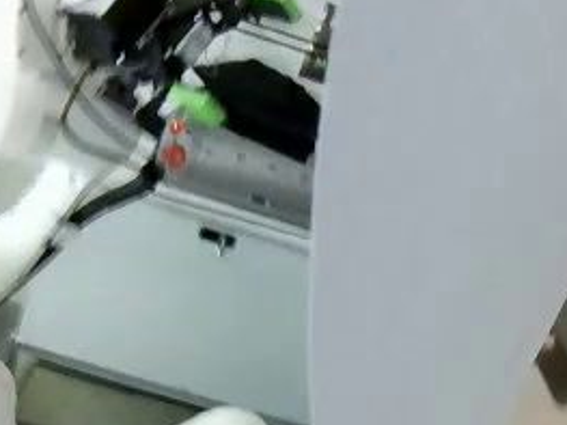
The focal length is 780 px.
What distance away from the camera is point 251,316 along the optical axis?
4899 millimetres

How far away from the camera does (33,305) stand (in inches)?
197.49

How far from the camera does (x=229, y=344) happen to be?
4.965 meters

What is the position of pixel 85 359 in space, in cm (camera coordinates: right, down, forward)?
(-135.7, 97.0, 509.8)

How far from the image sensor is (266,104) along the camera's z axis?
14.064 ft

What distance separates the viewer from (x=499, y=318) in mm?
138

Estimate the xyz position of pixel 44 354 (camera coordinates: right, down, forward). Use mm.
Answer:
(-1669, 951, 5152)

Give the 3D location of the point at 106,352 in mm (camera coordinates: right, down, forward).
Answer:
(-1196, 920, 5071)

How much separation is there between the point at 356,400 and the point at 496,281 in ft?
0.109

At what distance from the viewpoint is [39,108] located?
613 mm

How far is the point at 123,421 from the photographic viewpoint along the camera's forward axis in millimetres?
5021

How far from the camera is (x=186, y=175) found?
4.767 m

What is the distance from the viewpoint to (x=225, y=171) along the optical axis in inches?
185.56
